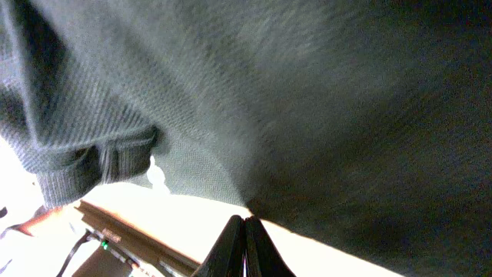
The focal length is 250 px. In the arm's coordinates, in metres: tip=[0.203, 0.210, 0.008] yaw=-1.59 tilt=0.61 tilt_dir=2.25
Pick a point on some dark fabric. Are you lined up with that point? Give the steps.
Dark fabric: pixel (313, 100)
Spot straight below the gripper: (256, 205)
Error right in the image: about 0.011 m
Error up in the image: about 0.053 m
Image right, in the arm's axes = (cos(yaw), sin(yaw)) = (cos(-1.59), sin(-1.59)) = (-0.019, -1.000)
Image up, in the arm's axes = (-sin(yaw), cos(yaw)) = (1.000, -0.019)
Move = error right * image right + error up * image up = 0.011 * (-0.019, -1.000) + 0.053 * (1.000, -0.019) = (0.053, -0.012) m
New position = tip + move = (0.203, 0.210) + (0.053, -0.012) = (0.256, 0.198) m
Distance to move = sqrt(0.053^2 + (-0.012)^2) = 0.054 m
Lined up (within 0.02 m)? 0.054 >= 0.02, so no
